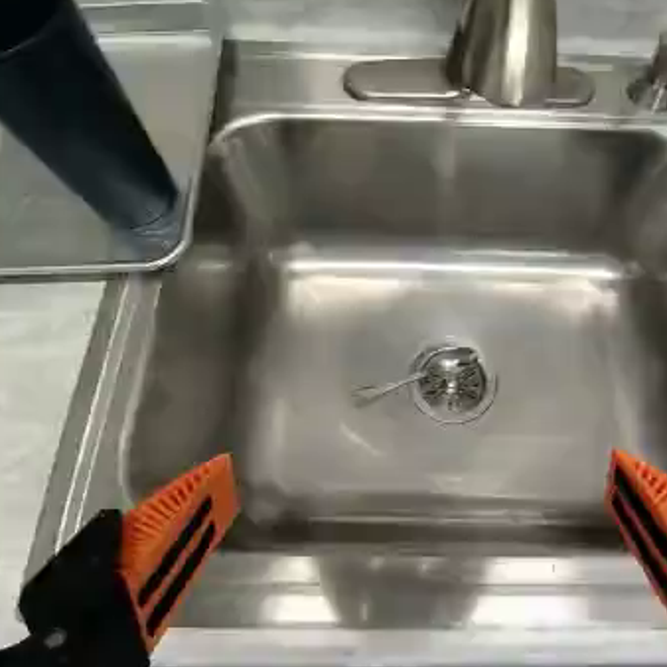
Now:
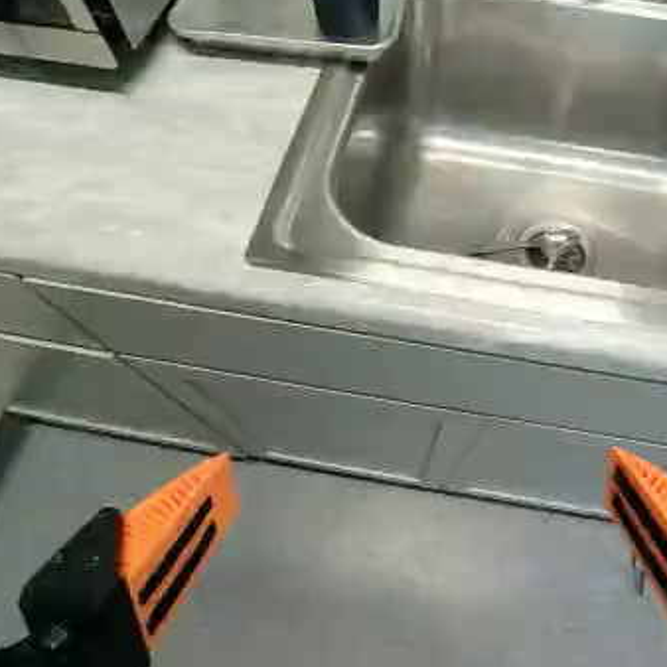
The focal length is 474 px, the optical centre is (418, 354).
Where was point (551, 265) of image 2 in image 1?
[450, 395]
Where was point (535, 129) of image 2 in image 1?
[411, 238]
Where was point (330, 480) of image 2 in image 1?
hidden
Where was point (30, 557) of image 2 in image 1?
out of view
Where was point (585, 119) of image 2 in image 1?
[464, 224]
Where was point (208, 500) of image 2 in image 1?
on the gripper
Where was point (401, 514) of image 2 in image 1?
hidden
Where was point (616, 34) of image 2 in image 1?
[478, 146]
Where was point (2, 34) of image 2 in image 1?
out of view
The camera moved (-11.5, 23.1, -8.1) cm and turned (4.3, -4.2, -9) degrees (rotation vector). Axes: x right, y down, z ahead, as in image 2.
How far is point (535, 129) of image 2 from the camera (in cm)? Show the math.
Match in image 1: (411, 238)
Lens distortion: small
Without the rotation = (411, 238) rotated by (-4.3, 4.2, 9) degrees = (461, 278)
Shift in y = 278 - 129 = 149 px
Pixels from centre = 278 - 354 = -76 px
Depth = (focal length × move down - pixels from centre × move ahead) / shift = (474 × 23.1 - (-76) × (-8.1)) / 149 = (10949.4 - 615.6) / 149 = 10333.8 / 149 = 69.4 cm
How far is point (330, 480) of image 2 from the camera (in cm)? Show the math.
Match in image 1: hidden, so can't triangulate
Depth by eye ≈ 110.3 cm
